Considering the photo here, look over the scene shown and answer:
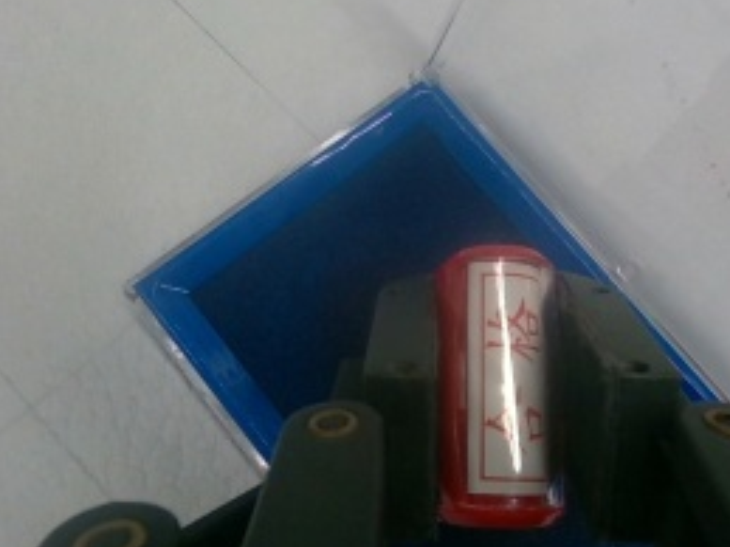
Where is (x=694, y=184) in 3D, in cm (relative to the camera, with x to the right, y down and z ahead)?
(8.9, -2.4, 15.6)

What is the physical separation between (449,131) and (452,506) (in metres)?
0.090

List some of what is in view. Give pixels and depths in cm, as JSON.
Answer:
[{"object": "red stamp", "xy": [500, 384], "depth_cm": 8.4}]

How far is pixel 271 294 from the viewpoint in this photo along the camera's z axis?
136 millimetres

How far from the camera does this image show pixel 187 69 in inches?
6.66

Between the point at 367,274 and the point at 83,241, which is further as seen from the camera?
the point at 83,241

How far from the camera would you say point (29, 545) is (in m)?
0.140

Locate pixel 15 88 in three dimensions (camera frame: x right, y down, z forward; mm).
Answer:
(-88, -47, 169)

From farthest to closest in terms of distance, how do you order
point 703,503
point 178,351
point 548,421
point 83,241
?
point 83,241 → point 178,351 → point 548,421 → point 703,503

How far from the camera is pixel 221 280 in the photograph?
0.450 ft

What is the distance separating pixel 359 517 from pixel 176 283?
0.302ft

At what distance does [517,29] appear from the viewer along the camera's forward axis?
169 mm

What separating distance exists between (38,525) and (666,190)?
0.171 m

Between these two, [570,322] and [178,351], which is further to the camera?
[178,351]

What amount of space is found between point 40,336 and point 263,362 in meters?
0.057

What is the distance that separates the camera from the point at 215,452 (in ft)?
0.471

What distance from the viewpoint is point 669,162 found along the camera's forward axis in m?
0.158

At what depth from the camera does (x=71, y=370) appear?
0.150m
